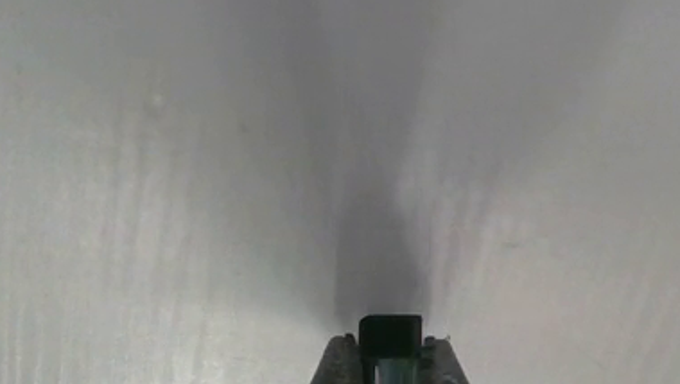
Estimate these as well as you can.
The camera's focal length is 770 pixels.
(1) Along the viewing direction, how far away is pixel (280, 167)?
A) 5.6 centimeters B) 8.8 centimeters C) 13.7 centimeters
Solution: C)
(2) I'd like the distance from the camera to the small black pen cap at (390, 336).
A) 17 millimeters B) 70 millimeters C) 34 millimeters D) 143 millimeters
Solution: D)
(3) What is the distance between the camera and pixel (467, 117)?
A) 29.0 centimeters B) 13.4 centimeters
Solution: B)
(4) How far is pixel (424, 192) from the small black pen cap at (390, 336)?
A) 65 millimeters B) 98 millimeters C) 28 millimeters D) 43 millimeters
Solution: C)
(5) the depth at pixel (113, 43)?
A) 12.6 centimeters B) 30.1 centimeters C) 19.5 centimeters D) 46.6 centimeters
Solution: A)
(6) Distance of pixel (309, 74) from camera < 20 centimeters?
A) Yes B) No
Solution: A)
